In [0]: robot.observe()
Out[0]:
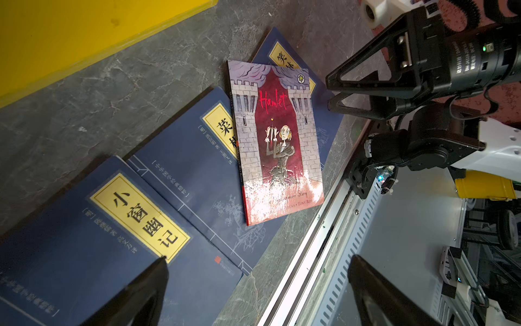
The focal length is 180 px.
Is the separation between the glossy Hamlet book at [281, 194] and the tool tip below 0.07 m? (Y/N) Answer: N
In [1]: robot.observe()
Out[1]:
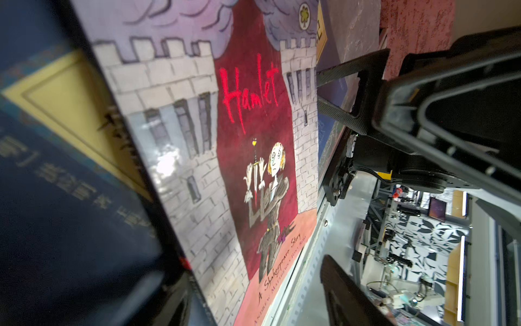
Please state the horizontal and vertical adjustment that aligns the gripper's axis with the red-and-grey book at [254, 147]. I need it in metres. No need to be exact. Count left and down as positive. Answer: (0.00, -0.05)
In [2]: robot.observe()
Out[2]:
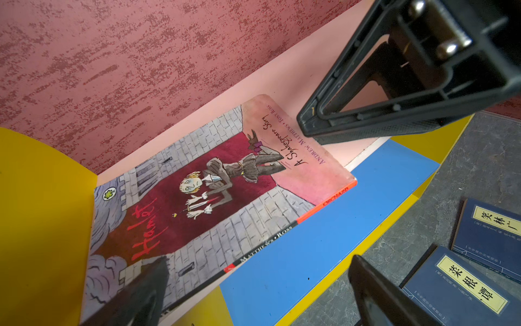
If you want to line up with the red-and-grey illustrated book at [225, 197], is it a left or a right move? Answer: left
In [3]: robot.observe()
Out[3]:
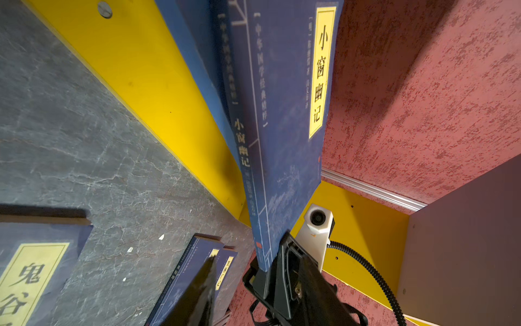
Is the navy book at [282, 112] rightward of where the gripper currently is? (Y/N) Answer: Y
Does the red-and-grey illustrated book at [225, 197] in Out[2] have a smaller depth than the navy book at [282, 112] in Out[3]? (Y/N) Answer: N
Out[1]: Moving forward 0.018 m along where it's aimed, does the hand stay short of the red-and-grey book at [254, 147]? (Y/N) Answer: Y
